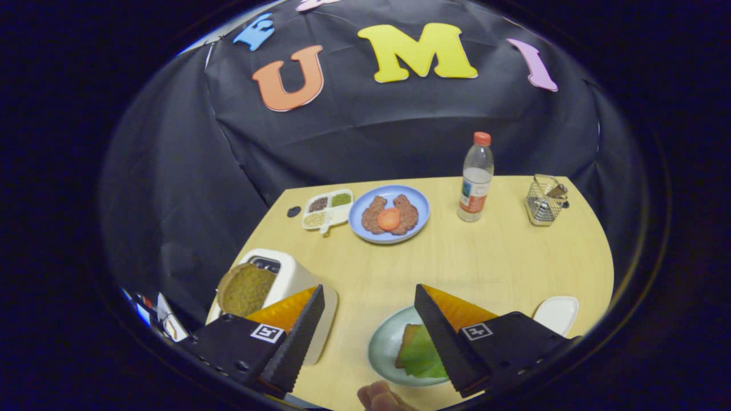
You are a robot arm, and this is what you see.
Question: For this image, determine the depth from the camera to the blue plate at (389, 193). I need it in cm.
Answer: Roughly 53 cm.

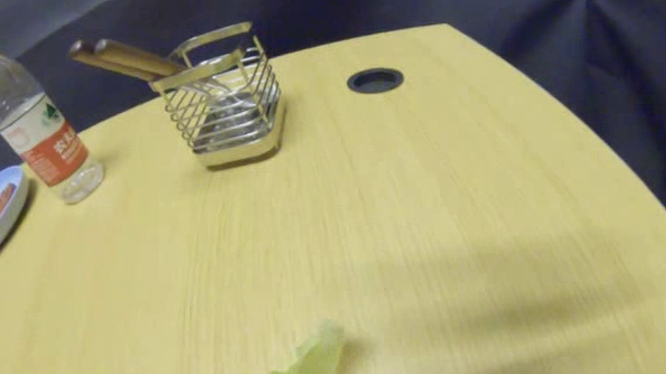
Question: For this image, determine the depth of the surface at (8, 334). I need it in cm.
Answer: Roughly 22 cm.

